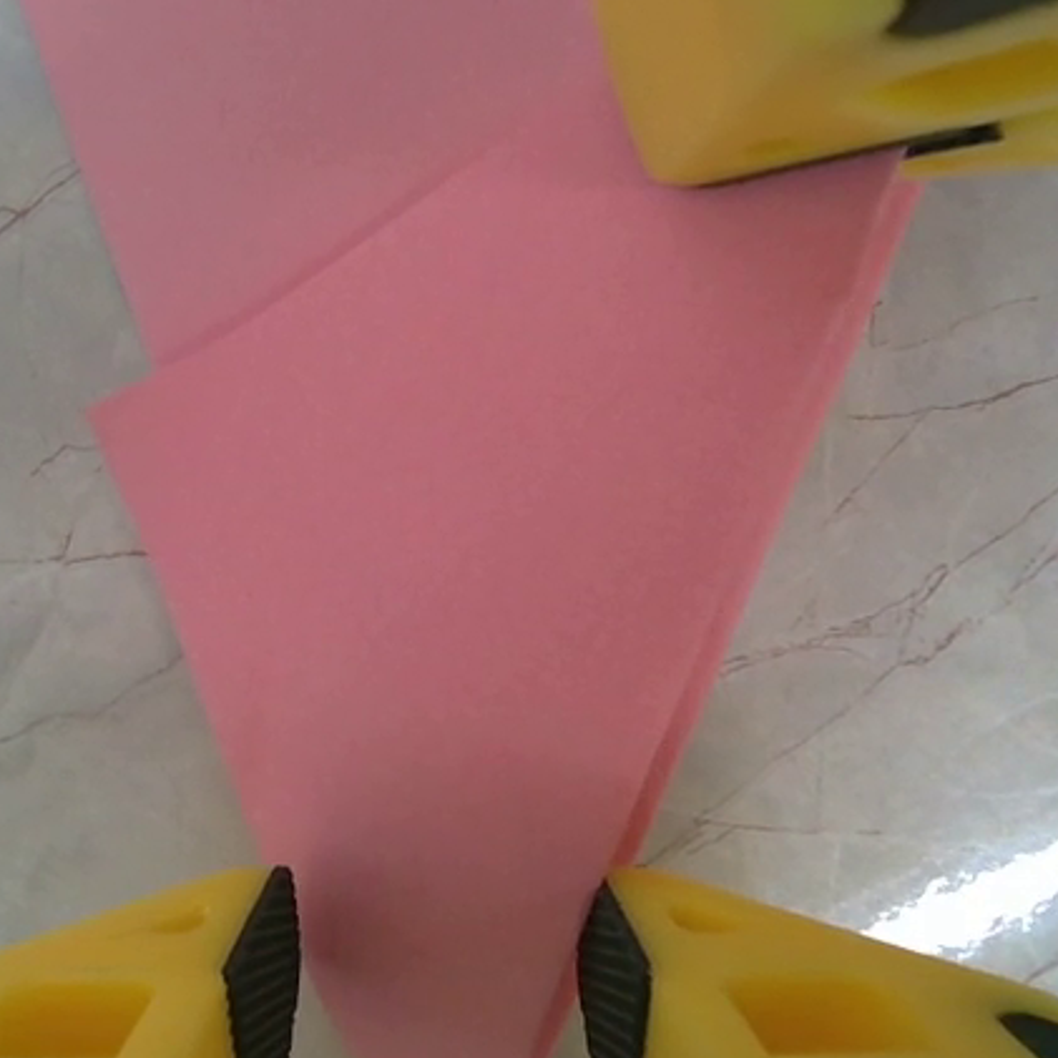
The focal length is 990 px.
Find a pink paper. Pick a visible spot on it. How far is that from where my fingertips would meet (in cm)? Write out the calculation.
Where the fingertips would meet: pixel (436, 919), depth ≈ 9.3 cm
Pink paper: pixel (456, 506), depth ≈ 10.4 cm
Forward = object depth − fingertip depth = 10.4 − 9.3 = 1.1 cm
Right of the fingertips ≈ 0.2 cm
Down from the fingertips ≈ -3.9 cm
Total distance = √(forward² + right² + down²) = √(1.1² + 0.2² + (-3.9)²) = 4.1 cm
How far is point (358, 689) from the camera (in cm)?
10.4
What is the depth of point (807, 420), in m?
0.104
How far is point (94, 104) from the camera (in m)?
0.111
